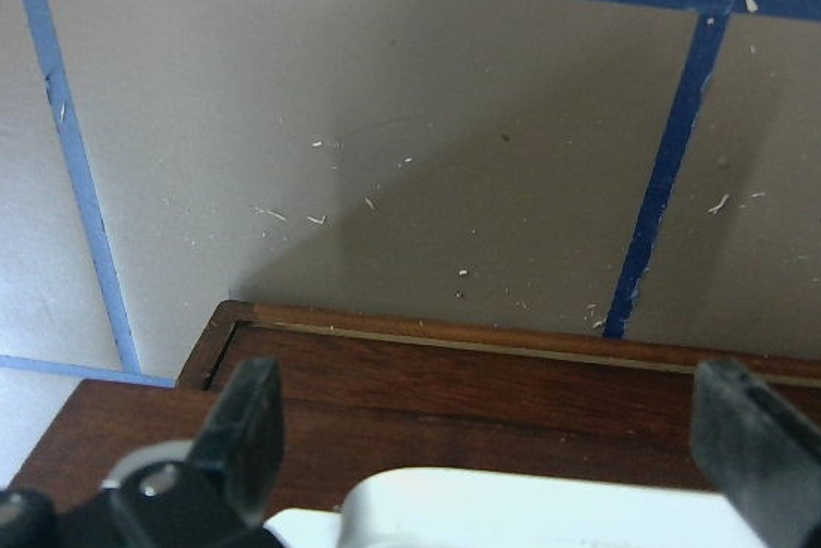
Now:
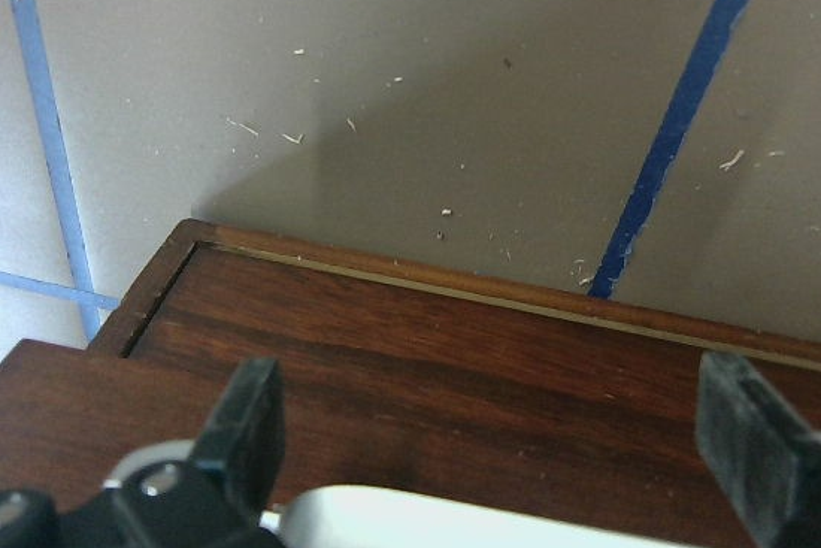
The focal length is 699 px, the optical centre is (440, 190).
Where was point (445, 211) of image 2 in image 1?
[462, 272]
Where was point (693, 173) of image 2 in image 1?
[685, 219]
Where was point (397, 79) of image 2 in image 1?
[408, 160]
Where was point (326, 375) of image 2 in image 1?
[367, 437]
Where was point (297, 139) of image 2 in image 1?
[321, 220]
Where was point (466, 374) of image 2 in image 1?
[496, 423]
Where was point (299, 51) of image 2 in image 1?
[317, 143]
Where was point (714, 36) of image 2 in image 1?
[687, 99]
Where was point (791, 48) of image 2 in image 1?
[758, 103]
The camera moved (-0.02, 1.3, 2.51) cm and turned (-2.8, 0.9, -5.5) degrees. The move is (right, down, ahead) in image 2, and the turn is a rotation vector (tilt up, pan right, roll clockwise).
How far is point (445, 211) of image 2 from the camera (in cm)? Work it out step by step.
In image 1: (462, 272)
Lens distortion: small
With the camera's turn undone = (462, 272) rotated by (2.8, -0.9, 5.5) degrees = (445, 239)
Parallax in y = 239 - 211 = 28 px
Pixels from centre = 239 - 190 = 49 px
Depth = (focal length * move down - pixels from centre * move ahead) / parallax = (699 * 1.3 - 49 * 2.51) / 28 = (908.7 - 122.99) / 28 = 785.71 / 28 = 28.1 cm
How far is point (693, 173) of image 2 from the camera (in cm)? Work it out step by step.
In image 1: (685, 219)
Lens distortion: small
With the camera's turn undone = (685, 219) rotated by (2.8, -0.9, 5.5) degrees = (670, 207)
Parallax in y = 207 - 173 = 34 px
Pixels from centre = 207 - 190 = 17 px
Depth = (focal length * move down - pixels from centre * move ahead) / parallax = (699 * 1.3 - 17 * 2.51) / 34 = (908.7 - 42.67) / 34 = 866.03 / 34 = 25.5 cm
